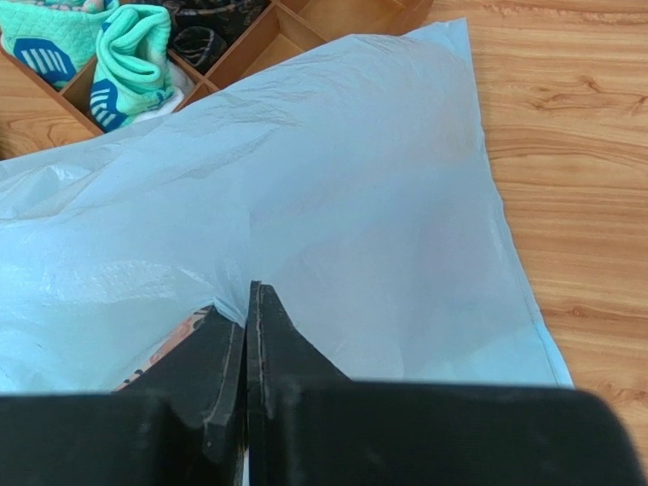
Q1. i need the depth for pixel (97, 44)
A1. Approximately 37.4cm

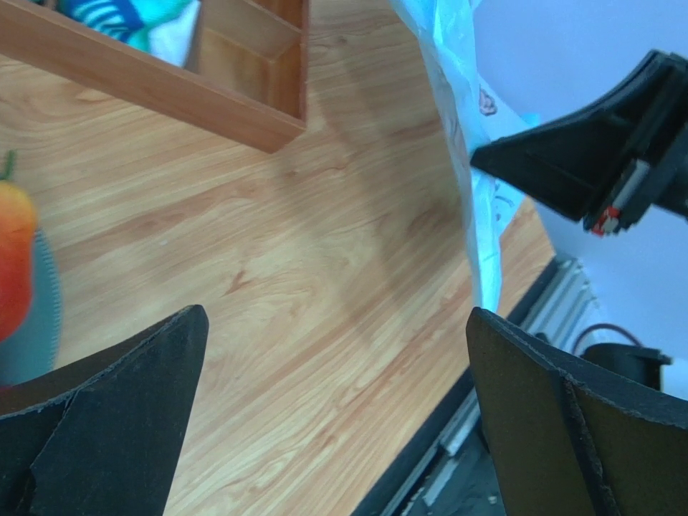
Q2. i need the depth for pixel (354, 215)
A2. Approximately 44.0cm

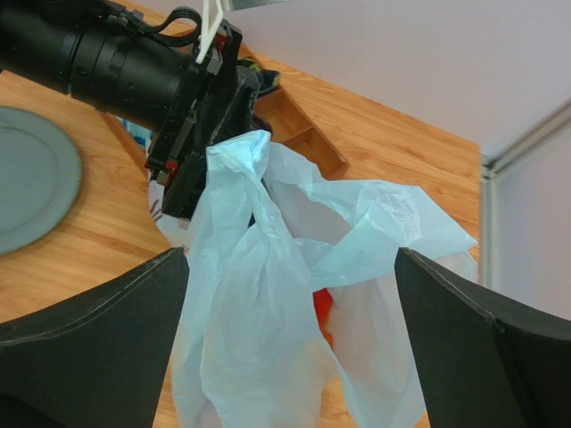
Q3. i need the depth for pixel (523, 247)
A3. Approximately 65.1cm

